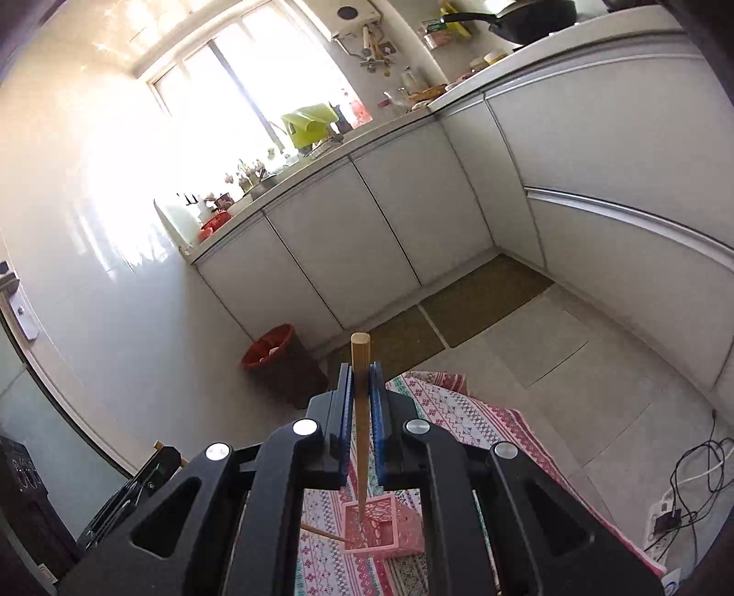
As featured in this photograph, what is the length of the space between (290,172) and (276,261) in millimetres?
655

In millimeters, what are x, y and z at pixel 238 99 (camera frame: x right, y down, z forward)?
(-791, -1307, 1337)

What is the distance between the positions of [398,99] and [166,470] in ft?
5.175

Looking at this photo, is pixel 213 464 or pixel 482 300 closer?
pixel 213 464

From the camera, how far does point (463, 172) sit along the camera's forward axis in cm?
106.3

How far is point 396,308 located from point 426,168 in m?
0.643

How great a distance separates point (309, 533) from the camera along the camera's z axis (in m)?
0.378

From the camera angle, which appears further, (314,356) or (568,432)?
(314,356)

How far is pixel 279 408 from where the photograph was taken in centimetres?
117.3

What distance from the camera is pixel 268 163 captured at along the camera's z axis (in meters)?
1.512

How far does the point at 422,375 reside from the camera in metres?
0.617

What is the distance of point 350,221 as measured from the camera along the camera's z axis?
1.113 m

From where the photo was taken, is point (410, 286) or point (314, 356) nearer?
point (410, 286)

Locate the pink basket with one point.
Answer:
(383, 527)

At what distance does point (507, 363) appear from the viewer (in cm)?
79.1

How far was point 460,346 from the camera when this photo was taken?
96.6cm

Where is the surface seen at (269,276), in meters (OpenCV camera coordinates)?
(-0.395, -0.115, 1.167)

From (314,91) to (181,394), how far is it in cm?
171.2
